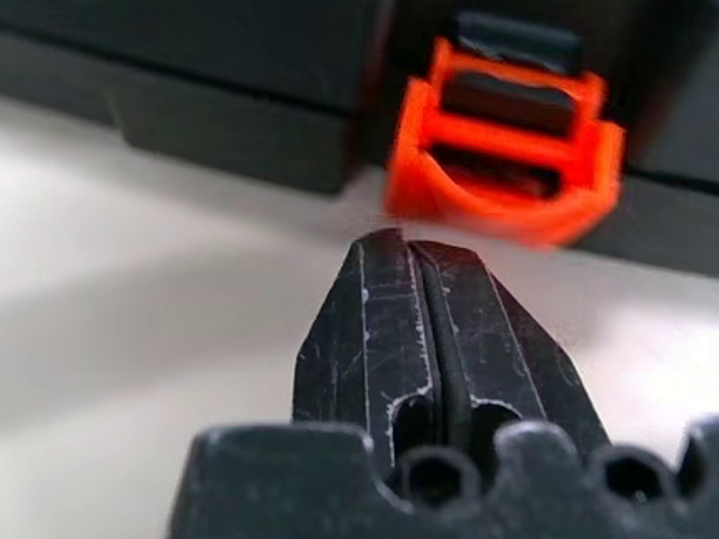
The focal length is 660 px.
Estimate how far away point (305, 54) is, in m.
0.088
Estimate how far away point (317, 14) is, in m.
0.082
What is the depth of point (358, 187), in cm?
11.8
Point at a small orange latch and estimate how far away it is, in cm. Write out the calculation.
Position in the image: (538, 188)
Opposite edges: (400, 123), (619, 173)
Apparent span = sqrt((619 - 400)**2 + (173 - 123)**2) = 225 px
Physical span ~ 3.0 cm
Distance from the camera = focal length * physical span / apparent span = 660 * 3.0 / 225 = 8.8 cm
